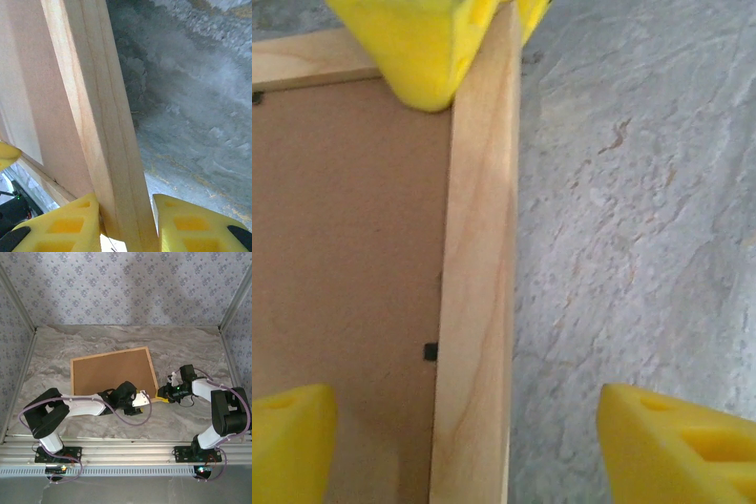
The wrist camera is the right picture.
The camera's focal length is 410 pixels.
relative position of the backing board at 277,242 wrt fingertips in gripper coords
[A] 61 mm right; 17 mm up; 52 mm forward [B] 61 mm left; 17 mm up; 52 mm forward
B
